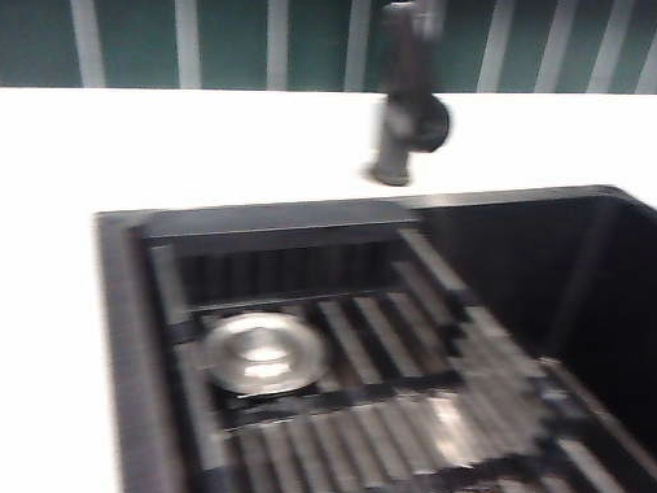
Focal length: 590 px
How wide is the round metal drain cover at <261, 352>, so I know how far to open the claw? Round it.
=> about 0.08 m
